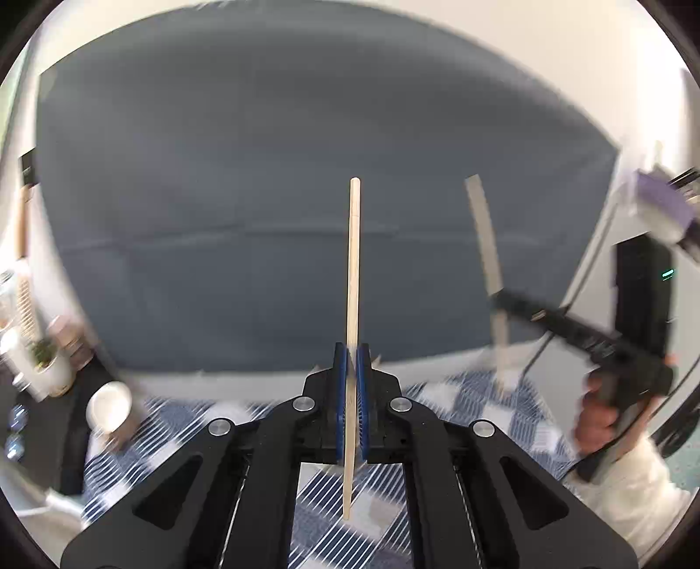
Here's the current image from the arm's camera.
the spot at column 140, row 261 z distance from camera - 303 mm
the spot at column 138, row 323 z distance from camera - 362 mm
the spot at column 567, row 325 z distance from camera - 133 mm
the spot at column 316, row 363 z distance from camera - 499 mm
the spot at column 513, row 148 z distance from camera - 315 mm
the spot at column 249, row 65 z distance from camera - 205 mm
